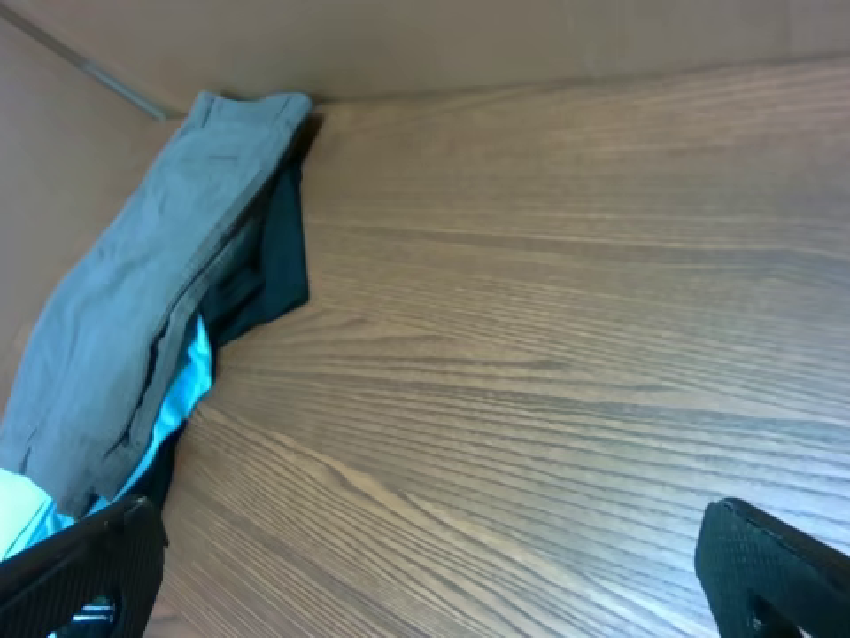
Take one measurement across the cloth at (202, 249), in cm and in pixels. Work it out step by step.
Real span ≈ 51.1 cm
Endpoints: (32, 479), (309, 107)
Span in the image = √((309 - 32)² + (479 - 107)²) = 464 px
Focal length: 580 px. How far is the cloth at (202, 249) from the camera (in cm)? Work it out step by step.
Distance = focal length × real span / span in the image = 580 × 51.1 / 464 = 63.9 cm
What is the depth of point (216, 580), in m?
0.46
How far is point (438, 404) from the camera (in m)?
0.43
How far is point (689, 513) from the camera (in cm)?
31.5
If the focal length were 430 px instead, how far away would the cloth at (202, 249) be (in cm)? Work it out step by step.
Distance = focal length × real span / span in the image = 430 × 51.1 / 464 = 47.4 cm
